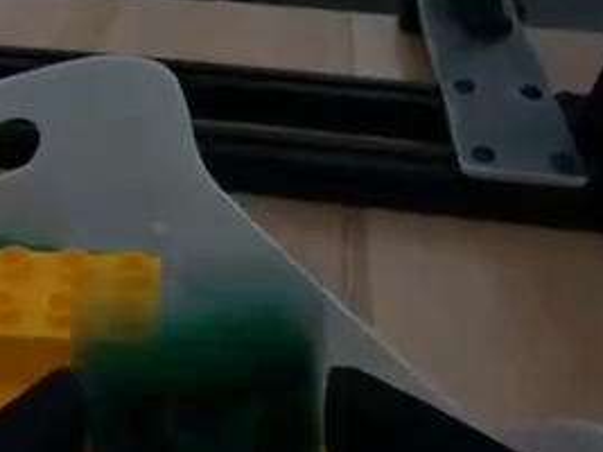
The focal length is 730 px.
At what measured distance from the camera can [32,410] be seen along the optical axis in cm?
8.3

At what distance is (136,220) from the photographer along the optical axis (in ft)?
0.737

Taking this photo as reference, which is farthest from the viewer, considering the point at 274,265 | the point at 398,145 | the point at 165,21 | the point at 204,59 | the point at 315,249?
the point at 165,21

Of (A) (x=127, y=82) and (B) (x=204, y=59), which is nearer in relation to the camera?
(A) (x=127, y=82)

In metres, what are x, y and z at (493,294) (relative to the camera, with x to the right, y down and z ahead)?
(0.066, 0.025, 0.276)

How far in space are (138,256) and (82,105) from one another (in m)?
0.066

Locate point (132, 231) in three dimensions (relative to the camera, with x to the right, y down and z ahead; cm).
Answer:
(-5.3, 0.2, 22.6)

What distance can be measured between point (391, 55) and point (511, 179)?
11.0 centimetres

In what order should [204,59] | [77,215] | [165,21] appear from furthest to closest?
1. [165,21]
2. [204,59]
3. [77,215]

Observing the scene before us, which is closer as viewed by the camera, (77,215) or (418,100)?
(77,215)

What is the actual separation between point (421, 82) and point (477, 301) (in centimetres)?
11.2

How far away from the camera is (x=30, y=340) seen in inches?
6.23

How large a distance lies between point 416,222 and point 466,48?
0.355ft

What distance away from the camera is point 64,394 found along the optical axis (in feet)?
0.294

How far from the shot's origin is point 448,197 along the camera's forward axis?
0.303 metres

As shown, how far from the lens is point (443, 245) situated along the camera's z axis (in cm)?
29.3

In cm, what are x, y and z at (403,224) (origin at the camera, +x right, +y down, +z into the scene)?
(3.8, 0.0, 29.9)

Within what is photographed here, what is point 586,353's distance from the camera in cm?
26.1

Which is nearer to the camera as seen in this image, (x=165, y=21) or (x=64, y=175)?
(x=64, y=175)

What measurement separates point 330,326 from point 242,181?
0.417 ft

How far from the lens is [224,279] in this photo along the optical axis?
206mm

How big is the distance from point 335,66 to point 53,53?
0.439 ft

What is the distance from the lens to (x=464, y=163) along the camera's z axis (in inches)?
11.80
